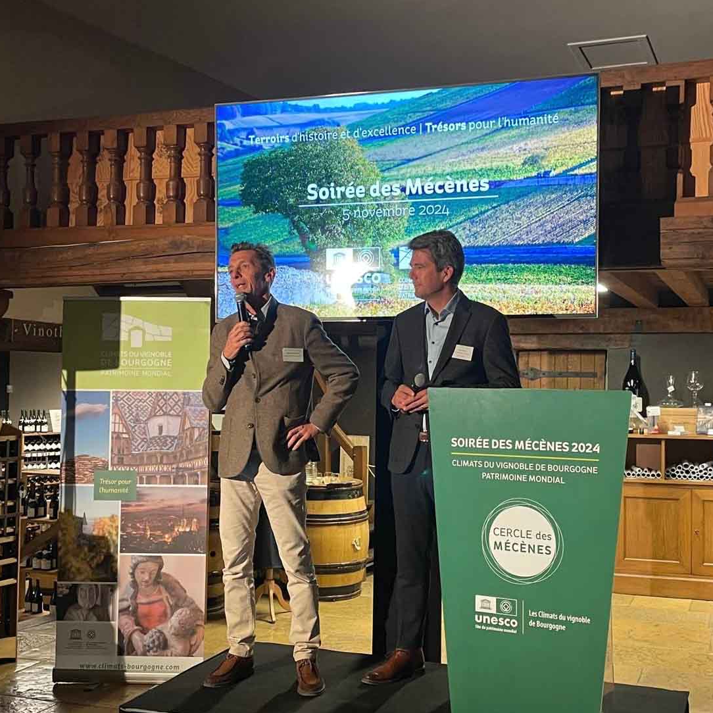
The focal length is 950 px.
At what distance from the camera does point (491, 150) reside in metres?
4.25

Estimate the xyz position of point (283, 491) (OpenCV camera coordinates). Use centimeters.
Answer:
(-31, 58, 408)

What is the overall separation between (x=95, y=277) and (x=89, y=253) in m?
0.15

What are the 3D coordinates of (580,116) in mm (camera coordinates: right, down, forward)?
(980, -1052, 4142)

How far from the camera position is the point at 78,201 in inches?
230

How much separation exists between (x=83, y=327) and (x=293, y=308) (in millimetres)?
1560

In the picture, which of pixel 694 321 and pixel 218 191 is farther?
pixel 694 321

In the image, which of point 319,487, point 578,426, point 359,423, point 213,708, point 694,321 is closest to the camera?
point 578,426

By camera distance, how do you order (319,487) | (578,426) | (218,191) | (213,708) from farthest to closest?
(319,487), (218,191), (213,708), (578,426)

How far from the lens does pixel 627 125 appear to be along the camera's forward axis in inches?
186

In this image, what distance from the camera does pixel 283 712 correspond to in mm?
3559

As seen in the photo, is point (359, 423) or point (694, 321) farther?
point (359, 423)

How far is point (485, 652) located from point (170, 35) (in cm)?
549

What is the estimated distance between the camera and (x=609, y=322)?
8.58 metres

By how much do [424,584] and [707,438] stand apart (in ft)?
14.4

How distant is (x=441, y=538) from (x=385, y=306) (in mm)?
1477

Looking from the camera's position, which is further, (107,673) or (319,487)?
(319,487)

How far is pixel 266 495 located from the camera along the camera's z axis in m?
4.09

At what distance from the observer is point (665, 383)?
844 centimetres

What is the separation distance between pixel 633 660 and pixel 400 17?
14.8ft

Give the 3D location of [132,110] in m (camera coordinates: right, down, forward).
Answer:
(-1.73, -1.90, 7.32)

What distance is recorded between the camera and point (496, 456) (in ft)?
10.0

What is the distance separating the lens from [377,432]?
4.37m
